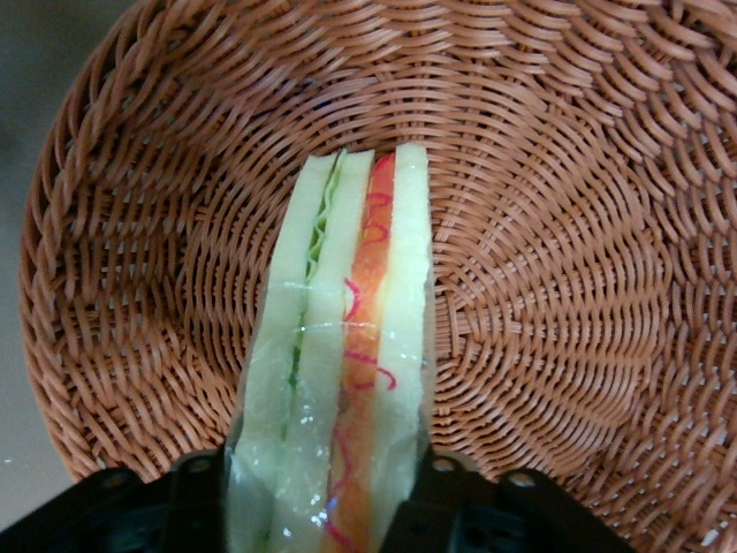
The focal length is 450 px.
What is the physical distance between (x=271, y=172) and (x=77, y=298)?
0.09 meters

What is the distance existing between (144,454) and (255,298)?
0.262ft

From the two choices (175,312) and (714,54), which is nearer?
(714,54)

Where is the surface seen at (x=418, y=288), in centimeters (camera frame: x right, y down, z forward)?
(1.4, 0.2, 13.7)

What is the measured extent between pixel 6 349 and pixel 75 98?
0.15 m

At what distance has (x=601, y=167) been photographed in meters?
0.19

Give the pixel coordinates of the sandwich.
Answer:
(347, 324)

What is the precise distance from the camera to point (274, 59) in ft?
0.54

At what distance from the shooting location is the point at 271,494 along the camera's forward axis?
0.11m

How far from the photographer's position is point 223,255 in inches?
7.89

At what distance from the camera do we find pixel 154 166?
6.74 inches

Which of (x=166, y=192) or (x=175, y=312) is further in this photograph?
(x=175, y=312)

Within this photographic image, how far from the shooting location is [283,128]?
0.18m

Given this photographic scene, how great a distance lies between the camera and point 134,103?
0.487ft

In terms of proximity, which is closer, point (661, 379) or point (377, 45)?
point (377, 45)

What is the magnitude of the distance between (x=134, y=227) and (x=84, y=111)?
0.160 feet

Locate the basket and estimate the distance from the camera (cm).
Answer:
(553, 230), 19.6 cm

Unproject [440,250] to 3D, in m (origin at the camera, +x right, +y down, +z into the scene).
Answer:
(0.030, -0.014, 0.197)

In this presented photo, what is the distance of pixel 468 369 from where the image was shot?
21.3cm
